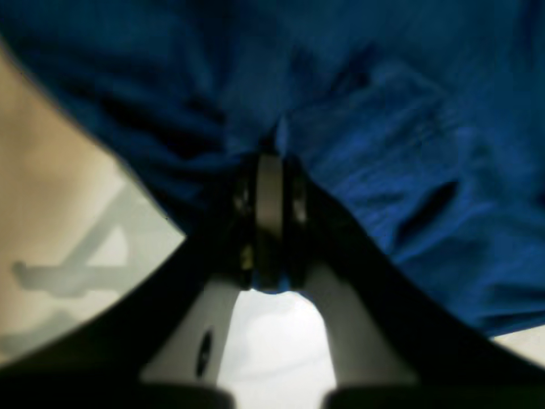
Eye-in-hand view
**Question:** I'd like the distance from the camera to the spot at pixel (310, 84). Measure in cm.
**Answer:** 12.5 cm.

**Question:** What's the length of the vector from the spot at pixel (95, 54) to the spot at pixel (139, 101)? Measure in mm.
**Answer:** About 22 mm.

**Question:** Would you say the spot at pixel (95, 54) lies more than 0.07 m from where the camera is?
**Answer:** Yes.

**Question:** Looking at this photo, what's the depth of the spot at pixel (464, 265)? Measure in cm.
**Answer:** The depth is 15.4 cm.

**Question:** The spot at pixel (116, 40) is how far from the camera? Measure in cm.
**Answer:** 11.5 cm, roughly.

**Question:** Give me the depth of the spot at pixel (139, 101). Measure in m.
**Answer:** Looks like 0.122 m.

